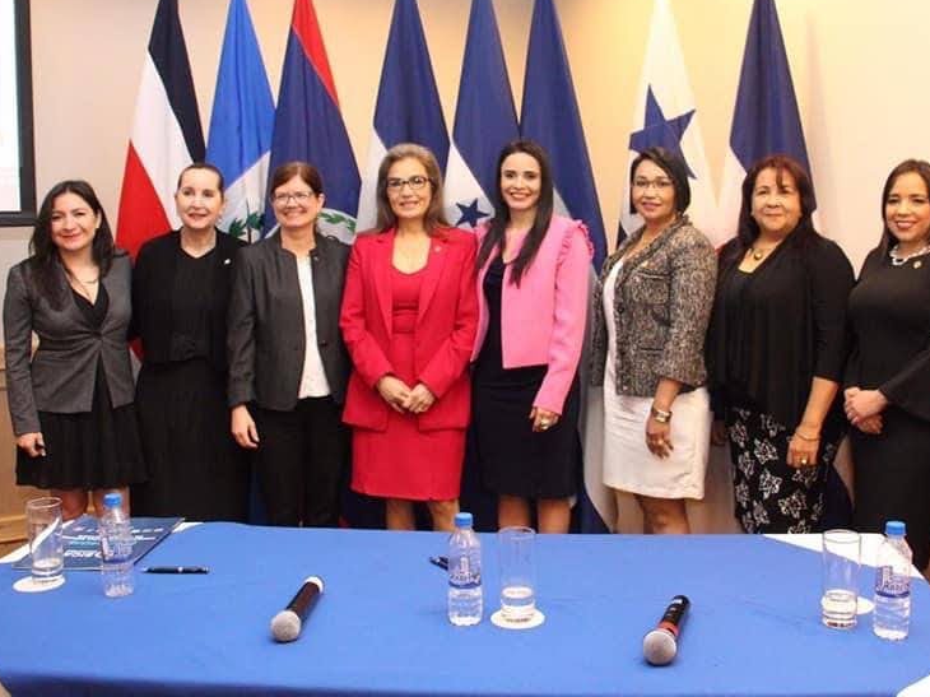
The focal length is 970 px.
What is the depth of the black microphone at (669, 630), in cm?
140.2
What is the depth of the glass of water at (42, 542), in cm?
180.6
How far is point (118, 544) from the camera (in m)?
1.741
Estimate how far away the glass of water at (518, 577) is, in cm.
160.5
